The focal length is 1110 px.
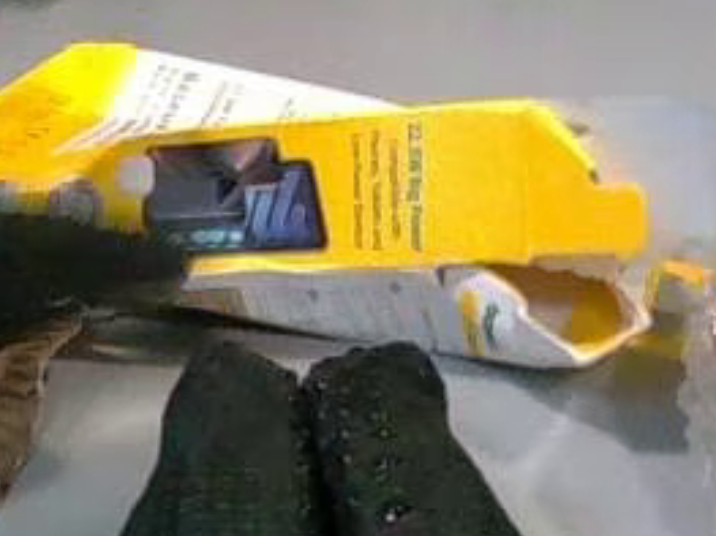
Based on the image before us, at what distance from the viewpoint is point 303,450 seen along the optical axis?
3.26 inches

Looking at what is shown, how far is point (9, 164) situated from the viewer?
0.309 m

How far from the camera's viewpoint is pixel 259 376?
9.2 centimetres

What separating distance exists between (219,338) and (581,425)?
90 mm

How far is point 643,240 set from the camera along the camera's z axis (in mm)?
214

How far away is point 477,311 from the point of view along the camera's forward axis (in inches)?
9.34

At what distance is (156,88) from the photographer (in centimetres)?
33.7

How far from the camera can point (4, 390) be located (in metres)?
0.231

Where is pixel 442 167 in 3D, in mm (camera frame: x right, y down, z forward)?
(17, -21, 232)

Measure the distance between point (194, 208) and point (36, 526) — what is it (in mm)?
81

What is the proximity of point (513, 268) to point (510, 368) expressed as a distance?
0.033 meters

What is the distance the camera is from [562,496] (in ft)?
0.704

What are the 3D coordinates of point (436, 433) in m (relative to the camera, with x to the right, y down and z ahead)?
(0.006, 0.013, 0.085)

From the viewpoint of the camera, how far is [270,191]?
0.246 metres

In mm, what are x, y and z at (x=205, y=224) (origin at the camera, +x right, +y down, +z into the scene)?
(-35, -10, 249)

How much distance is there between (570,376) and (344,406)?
0.571ft

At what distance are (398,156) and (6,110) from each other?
0.156 meters
